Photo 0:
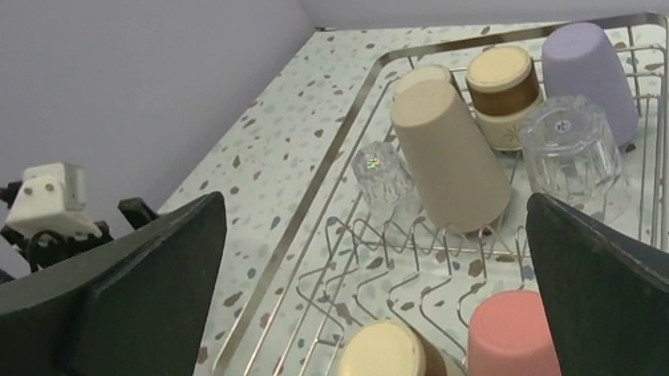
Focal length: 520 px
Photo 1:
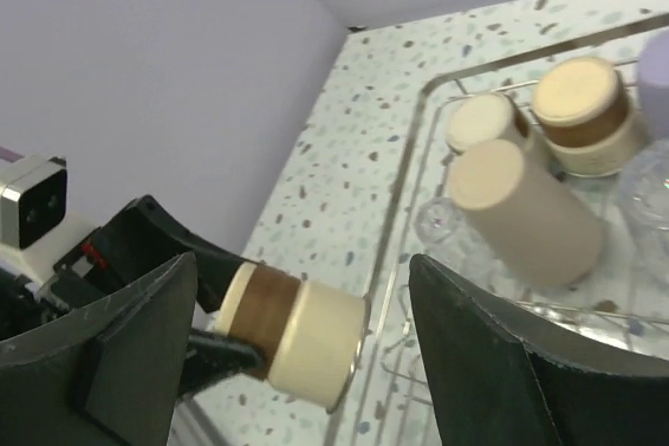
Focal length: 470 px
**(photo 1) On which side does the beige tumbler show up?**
Right

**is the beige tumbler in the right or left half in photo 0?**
Right

